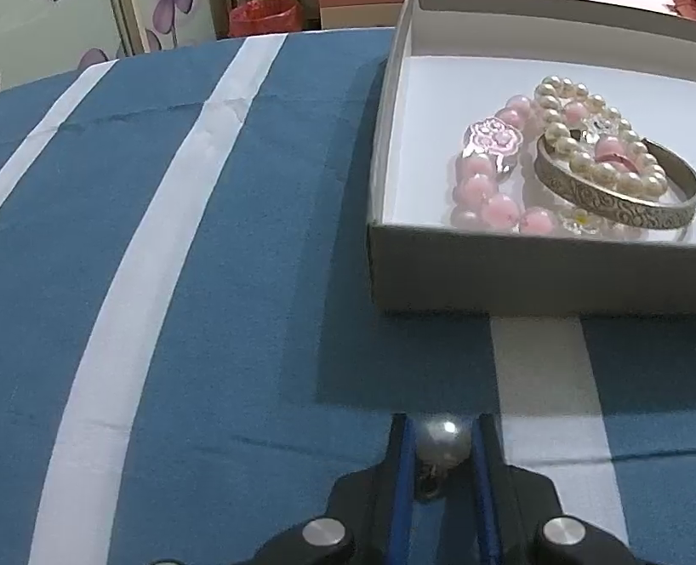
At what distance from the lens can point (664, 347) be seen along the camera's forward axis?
0.134m

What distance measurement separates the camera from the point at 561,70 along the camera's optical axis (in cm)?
25.0

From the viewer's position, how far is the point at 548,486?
3.40 inches

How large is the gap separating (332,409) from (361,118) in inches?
5.66

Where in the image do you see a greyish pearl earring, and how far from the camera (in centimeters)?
(442,442), 11.6 centimeters

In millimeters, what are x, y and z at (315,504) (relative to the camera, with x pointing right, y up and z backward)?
(-9, -53, -119)

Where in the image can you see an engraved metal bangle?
[609,201]

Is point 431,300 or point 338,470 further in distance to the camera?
point 431,300

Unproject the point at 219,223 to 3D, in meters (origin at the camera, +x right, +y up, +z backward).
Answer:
(-0.048, 0.022, -0.192)

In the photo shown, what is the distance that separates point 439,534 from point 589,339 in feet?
0.236

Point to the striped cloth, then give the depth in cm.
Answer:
(104,348), 15.9 cm

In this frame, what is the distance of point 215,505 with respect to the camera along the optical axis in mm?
121

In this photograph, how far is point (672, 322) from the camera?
14.0cm

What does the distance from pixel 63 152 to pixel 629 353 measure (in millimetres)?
282

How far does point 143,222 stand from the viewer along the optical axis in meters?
0.199

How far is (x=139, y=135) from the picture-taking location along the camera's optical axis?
0.812 ft

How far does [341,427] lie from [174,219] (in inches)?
4.38

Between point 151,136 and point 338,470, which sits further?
point 151,136

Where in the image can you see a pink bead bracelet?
(489, 194)

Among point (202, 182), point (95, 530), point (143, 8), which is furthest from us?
point (143, 8)

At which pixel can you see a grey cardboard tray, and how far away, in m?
(613, 279), 0.129 m

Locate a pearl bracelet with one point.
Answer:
[579,125]

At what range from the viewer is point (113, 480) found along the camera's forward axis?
12.8 cm
